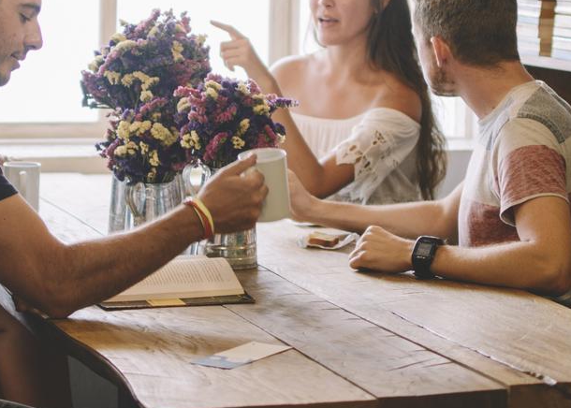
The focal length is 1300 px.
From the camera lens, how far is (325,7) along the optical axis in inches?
137

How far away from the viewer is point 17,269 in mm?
1973

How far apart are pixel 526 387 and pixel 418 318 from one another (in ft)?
1.14

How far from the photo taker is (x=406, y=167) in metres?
3.42

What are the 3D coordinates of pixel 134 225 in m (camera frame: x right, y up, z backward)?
(-0.30, -0.04, -2.57)

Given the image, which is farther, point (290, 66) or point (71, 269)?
point (290, 66)

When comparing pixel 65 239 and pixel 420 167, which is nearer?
pixel 65 239

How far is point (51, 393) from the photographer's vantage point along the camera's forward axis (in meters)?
2.80

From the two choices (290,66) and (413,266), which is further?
(290,66)

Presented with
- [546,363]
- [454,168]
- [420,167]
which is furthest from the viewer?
[454,168]

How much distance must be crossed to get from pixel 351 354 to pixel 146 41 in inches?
33.9

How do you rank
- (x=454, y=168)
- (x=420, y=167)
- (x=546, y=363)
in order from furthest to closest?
(x=454, y=168) → (x=420, y=167) → (x=546, y=363)

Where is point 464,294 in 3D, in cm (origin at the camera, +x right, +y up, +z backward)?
(31, -16, -228)

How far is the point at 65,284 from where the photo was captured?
202 cm

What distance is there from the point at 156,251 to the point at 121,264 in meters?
0.06

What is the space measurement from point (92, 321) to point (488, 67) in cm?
90

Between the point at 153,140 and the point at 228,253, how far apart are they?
0.88 ft

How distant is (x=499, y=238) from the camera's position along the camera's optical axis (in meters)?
2.42

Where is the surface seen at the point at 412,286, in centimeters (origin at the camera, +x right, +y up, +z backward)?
(23, -15, -234)

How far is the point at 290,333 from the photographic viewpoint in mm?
2046

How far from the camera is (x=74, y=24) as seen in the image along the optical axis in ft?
12.8

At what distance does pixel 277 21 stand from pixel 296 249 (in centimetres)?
154

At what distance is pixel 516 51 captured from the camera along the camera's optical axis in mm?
2459
